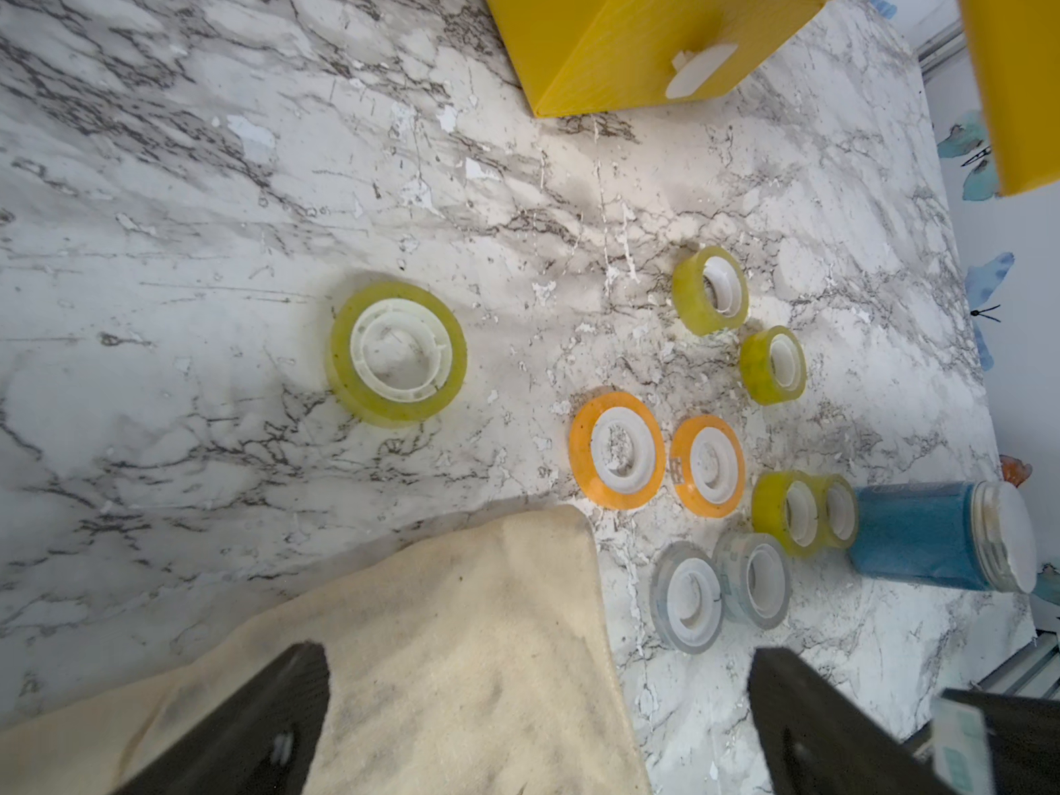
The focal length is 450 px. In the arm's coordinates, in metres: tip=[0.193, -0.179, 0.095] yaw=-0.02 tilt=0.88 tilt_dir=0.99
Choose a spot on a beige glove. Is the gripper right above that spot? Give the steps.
Beige glove: at (443, 630)
Where the gripper would land: (421, 614)
Offset right in the image ≈ 0.009 m
Offset up in the image ≈ -0.006 m
Image right, in the arm's axes = (cos(yaw), sin(yaw)) = (cos(-0.02), sin(-0.02)) = (1.000, -0.020)
Image up, in the arm's axes = (-sin(yaw), cos(yaw)) = (0.020, 1.000)
Move = offset right × image right + offset up × image up = 0.009 × (1.000, -0.020) + (-0.006) × (0.020, 1.000) = (0.009, -0.006) m
New position = tip + move = (0.193, -0.179) + (0.009, -0.006) = (0.202, -0.185) m
Distance to move = √(0.009² + (-0.006)²) = 0.011 m
Lined up (within 0.02 m)? 0.011 < 0.02, so yes
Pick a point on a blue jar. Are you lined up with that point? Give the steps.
Blue jar: at (935, 534)
Where the gripper would land: (421, 614)
Offset right in the image ≈ 0.307 m
Offset up in the image ≈ 0.024 m
Image right, in the arm's axes = (cos(yaw), sin(yaw)) = (cos(-0.02), sin(-0.02)) = (1.000, -0.020)
Image up, in the arm's axes = (-sin(yaw), cos(yaw)) = (0.020, 1.000)
Move = offset right × image right + offset up × image up = 0.307 × (1.000, -0.020) + 0.024 × (0.020, 1.000) = (0.307, 0.018) m
New position = tip + move = (0.193, -0.179) + (0.307, 0.018) = (0.500, -0.161) m
Distance to move = √(0.307² + 0.018²) = 0.308 m
Lined up (within 0.02 m)? 0.308 ≥ 0.02, so no
